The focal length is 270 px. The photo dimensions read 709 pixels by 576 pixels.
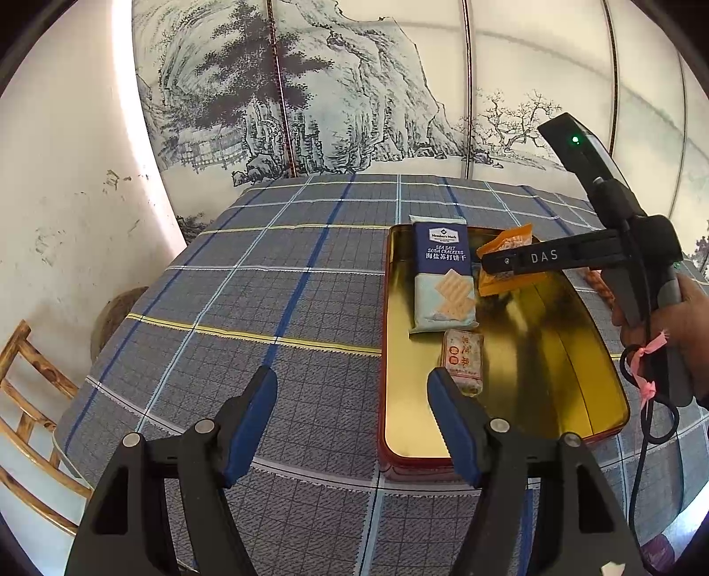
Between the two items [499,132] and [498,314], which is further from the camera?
[499,132]

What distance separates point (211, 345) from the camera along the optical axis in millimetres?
241

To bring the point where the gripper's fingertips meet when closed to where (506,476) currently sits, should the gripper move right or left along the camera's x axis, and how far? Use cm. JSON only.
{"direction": "right", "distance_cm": 3.8}

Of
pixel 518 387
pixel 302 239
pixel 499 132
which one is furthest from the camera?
pixel 499 132

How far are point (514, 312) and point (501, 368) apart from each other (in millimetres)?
75

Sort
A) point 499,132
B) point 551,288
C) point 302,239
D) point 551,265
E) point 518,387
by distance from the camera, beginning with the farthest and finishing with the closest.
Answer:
point 499,132, point 302,239, point 551,288, point 518,387, point 551,265

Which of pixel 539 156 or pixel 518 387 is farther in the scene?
pixel 539 156

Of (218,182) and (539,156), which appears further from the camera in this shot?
(218,182)

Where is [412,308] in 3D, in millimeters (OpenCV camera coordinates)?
(57, 7, 258)

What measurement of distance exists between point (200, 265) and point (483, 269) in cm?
37.0

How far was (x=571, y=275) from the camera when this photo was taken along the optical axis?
0.281 m

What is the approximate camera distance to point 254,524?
0.123m

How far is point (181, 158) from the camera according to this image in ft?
2.177

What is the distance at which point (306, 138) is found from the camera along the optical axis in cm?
64.1

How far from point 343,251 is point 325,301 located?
95mm

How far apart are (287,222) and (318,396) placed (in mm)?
316

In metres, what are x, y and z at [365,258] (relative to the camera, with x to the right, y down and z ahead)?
(0.015, -0.052, 0.330)

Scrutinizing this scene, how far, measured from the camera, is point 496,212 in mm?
419

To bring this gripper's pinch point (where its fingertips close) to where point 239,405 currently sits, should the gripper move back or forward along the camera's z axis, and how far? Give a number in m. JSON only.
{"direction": "back", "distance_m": 0.050}

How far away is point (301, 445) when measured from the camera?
16.9 centimetres

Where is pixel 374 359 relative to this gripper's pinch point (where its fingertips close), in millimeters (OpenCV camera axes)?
(18, 13, 90)

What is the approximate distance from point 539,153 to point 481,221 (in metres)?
0.472

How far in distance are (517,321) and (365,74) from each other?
0.662 metres

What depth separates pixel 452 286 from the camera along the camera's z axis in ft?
0.764

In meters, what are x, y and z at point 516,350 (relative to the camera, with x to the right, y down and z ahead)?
(0.149, 0.044, 0.214)

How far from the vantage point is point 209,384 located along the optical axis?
0.679 ft

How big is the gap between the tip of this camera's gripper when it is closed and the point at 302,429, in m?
0.082
